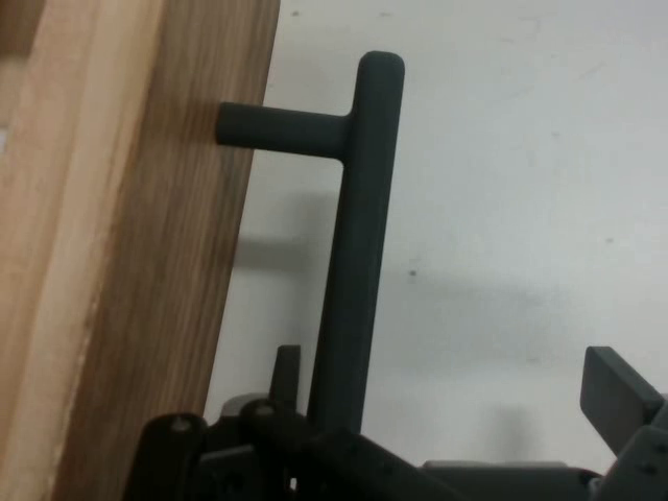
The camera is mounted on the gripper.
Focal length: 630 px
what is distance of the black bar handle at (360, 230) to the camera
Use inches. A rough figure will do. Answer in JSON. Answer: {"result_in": 7}
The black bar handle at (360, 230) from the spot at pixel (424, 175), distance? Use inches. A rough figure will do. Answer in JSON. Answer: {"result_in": 4}
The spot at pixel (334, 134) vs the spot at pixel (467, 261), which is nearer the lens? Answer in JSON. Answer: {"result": "spot at pixel (334, 134)"}
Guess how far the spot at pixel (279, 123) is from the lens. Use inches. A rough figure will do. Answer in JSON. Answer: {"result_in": 7}
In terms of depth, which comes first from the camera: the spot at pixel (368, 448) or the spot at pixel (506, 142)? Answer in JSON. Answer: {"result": "spot at pixel (368, 448)"}
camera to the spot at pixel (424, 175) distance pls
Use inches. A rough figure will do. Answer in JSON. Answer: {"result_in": 11}
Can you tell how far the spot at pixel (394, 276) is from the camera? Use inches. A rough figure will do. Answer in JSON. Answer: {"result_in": 10}
